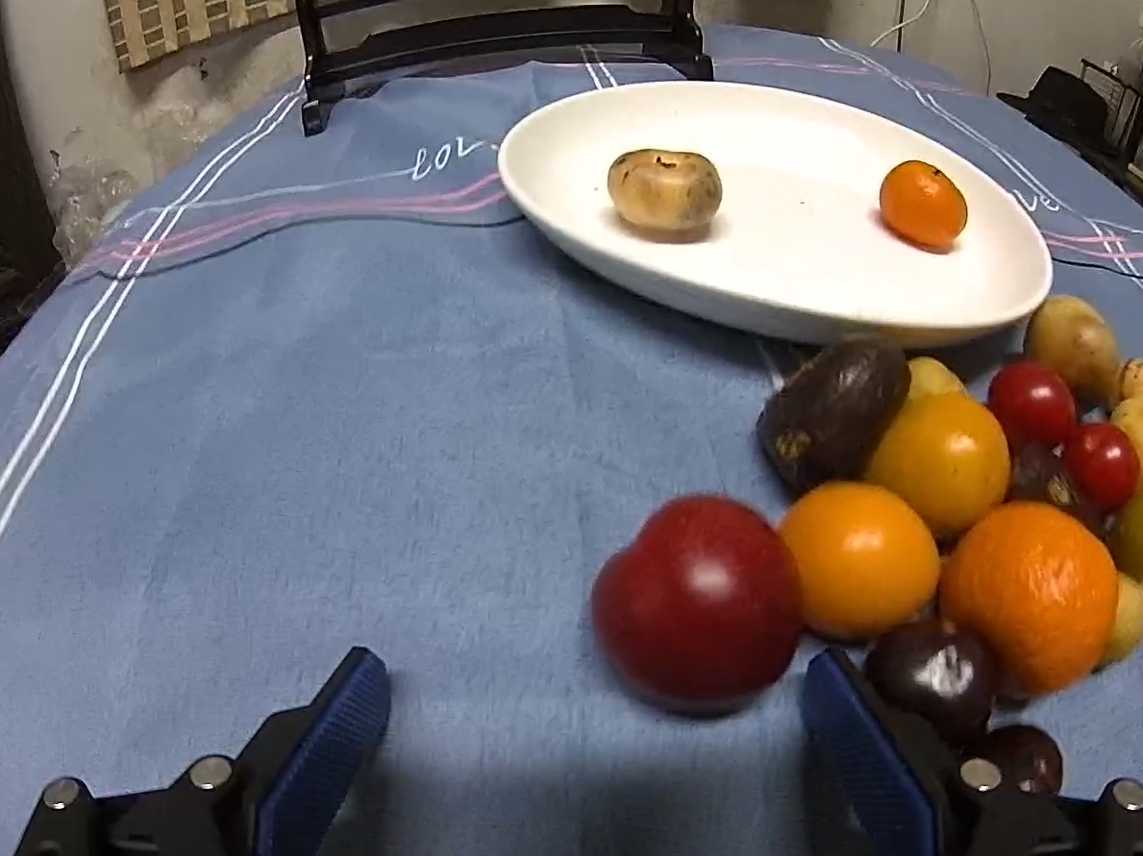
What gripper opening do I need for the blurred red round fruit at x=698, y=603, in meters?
It measures about 0.039 meters.
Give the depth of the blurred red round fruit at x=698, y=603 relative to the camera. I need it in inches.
Its depth is about 3.9 inches.
